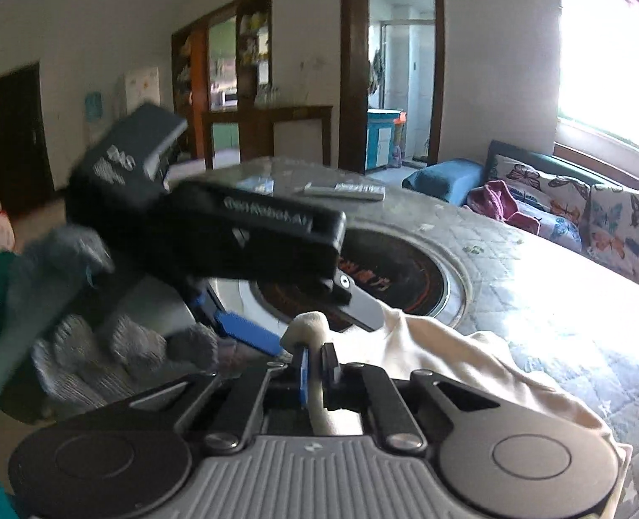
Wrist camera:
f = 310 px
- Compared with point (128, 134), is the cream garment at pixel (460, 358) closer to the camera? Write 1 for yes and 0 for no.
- 0
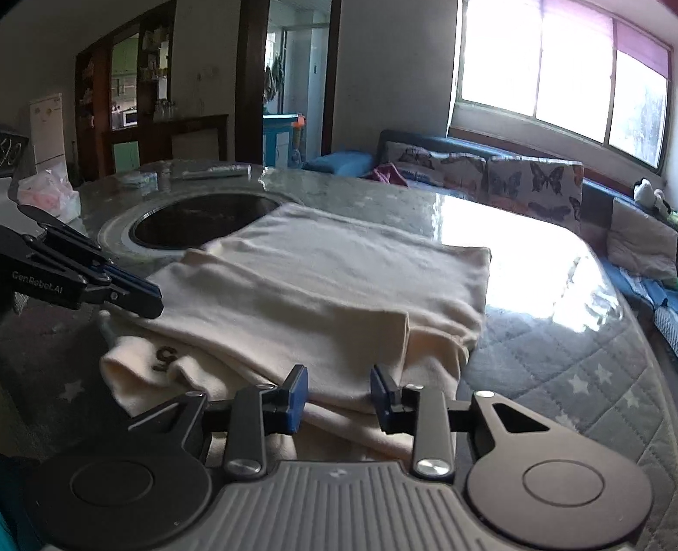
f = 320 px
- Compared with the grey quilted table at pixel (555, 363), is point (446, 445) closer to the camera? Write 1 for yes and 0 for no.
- 1
